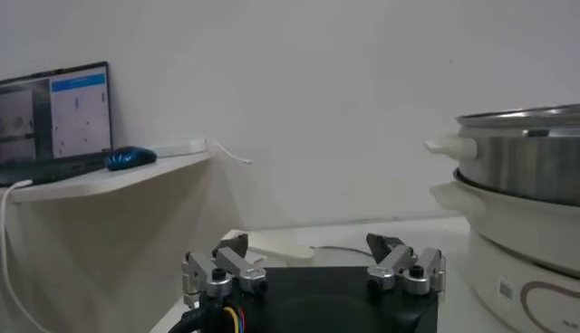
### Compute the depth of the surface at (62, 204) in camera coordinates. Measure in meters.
I'd estimate 0.792 meters.

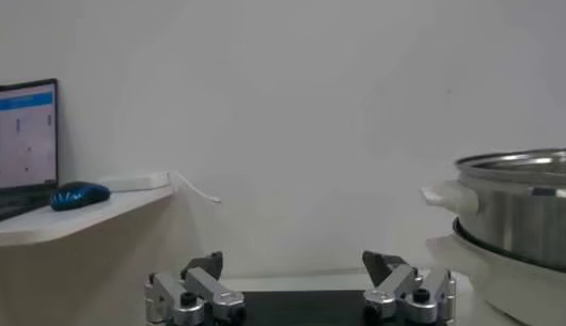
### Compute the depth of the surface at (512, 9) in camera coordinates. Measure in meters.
I'd estimate 0.590 meters.

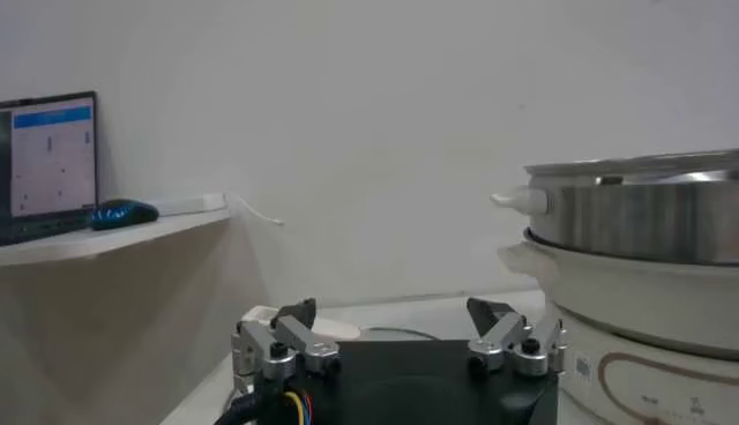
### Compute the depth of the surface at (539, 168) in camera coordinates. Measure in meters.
I'd estimate 0.338 meters.

